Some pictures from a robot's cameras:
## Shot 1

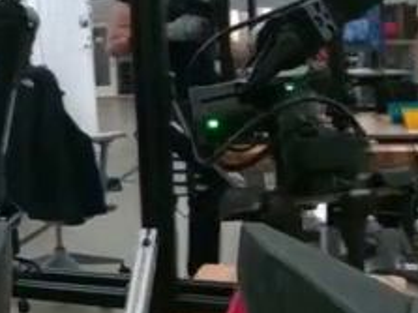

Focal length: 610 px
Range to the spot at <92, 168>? Close to 2.937 m.
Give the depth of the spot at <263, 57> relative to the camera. I'd say 0.661 m.
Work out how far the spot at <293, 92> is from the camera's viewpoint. 0.663 m or so.
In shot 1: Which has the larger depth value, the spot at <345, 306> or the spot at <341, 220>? That would be the spot at <341, 220>.
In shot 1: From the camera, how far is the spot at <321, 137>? 0.624 m or so.
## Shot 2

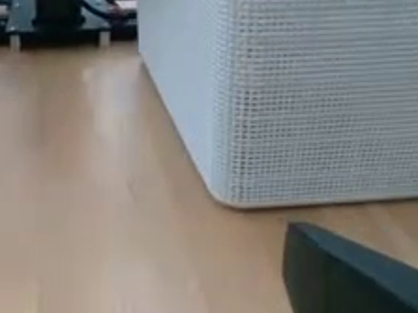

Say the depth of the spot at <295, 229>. Approximately 0.110 m.
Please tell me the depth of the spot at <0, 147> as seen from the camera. 0.478 m, roughly.
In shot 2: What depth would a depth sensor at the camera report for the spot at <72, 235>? Roughly 0.381 m.
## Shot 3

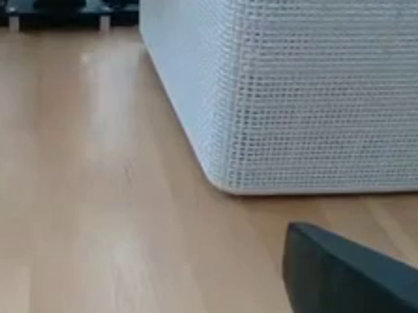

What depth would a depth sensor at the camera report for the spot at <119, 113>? Estimated at 0.518 m.
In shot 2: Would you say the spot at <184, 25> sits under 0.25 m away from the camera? Nope
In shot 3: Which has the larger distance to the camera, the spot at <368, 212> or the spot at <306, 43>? The spot at <368, 212> is the more distant one.
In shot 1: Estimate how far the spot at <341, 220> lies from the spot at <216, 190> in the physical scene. Around 0.139 m, point to point.
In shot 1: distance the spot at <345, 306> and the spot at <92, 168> It's about 2.918 m.
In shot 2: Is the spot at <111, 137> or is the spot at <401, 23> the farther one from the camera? The spot at <111, 137> is further.
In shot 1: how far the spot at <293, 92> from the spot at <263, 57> About 0.048 m.
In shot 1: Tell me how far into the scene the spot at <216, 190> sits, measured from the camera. Maybe 0.710 m.
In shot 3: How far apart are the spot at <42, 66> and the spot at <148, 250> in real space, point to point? Just about 0.306 m.
